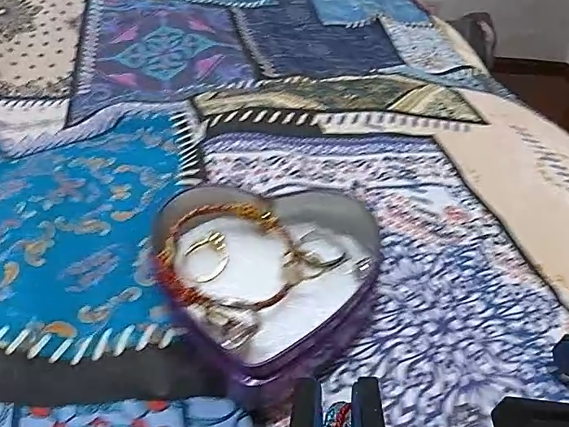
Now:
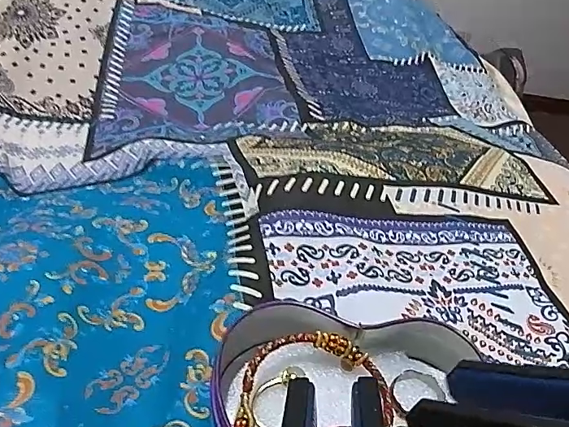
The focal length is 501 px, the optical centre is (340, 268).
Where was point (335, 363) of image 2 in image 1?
[250, 230]
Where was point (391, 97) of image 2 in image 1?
[342, 55]
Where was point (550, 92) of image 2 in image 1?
[526, 54]
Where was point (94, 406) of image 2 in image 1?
[64, 285]
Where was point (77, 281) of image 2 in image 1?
[55, 201]
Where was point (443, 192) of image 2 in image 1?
[371, 116]
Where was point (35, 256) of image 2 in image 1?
[21, 188]
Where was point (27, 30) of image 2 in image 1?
[8, 26]
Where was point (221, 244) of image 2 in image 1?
[174, 167]
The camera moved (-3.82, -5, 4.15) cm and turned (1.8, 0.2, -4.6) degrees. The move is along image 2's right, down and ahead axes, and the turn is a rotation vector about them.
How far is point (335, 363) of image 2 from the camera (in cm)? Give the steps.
In image 1: (250, 230)
Lens distortion: small
With the camera's turn undone = (250, 230) rotated by (-1.8, -0.2, 4.6) degrees = (251, 239)
Disparity in y = 239 - 363 = -124 px
Pixels from centre = 239 - 268 = -29 px
Depth = (focal length * move down - pixels from centre * move ahead) / disparity = (501 * (-5) - (-29) * 4.15) / (-124) = (-2505 - (-120.35)) / (-124) = -2384.65 / (-124) = 19.2 cm
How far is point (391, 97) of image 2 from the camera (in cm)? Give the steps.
In image 1: (342, 55)
Lens distortion: too large to triangulate
Estimated depth: about 57.5 cm
